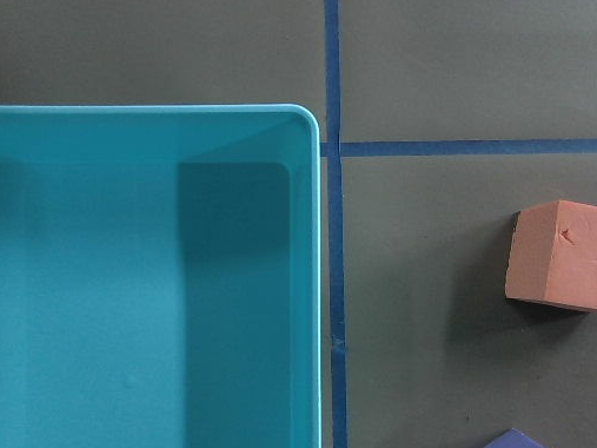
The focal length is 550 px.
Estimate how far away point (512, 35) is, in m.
0.384
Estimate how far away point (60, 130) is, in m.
0.302
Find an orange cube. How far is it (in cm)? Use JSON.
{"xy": [578, 255], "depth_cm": 32.2}
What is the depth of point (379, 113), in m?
0.380
